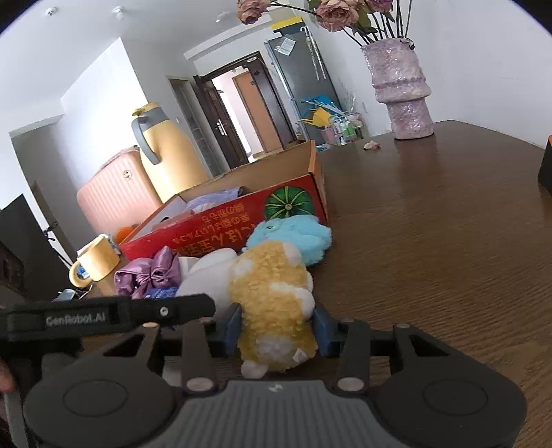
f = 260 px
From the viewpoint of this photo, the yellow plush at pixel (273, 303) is 0.125 metres away.
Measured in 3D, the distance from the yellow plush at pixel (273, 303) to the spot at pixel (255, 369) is 0.037 metres.
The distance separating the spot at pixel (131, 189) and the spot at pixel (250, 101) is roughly 4.731 metres.
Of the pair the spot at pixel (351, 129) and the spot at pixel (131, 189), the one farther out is the spot at pixel (351, 129).
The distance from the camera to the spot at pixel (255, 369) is 0.122 metres.
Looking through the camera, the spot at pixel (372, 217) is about 0.283 metres away.
